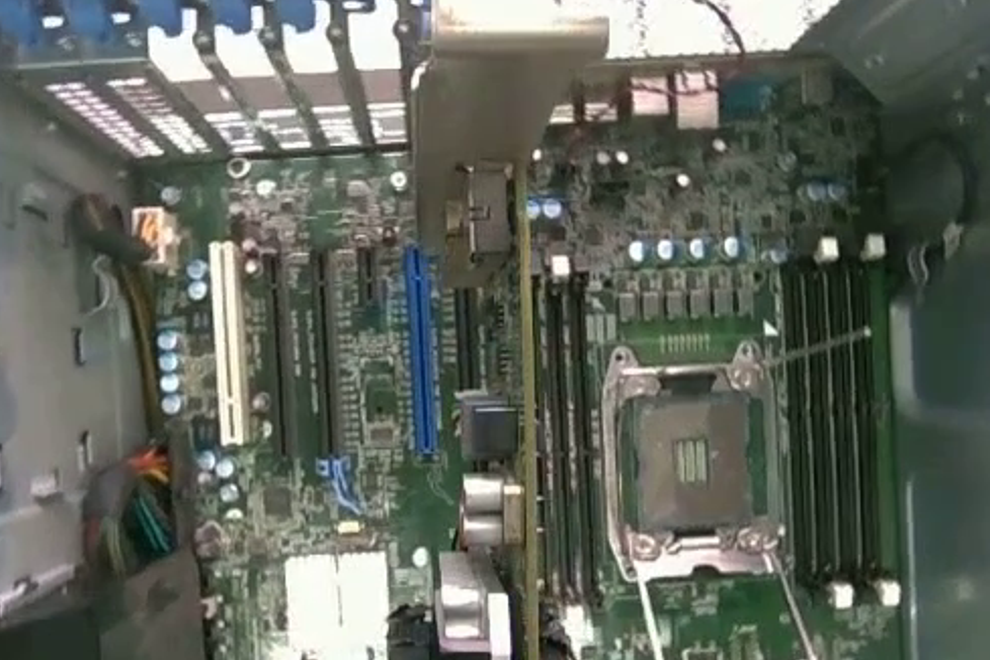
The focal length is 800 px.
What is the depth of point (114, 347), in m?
0.323
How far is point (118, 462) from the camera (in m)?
0.318
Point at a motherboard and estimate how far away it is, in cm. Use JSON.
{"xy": [711, 292], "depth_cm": 34.6}
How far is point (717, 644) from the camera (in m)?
0.352
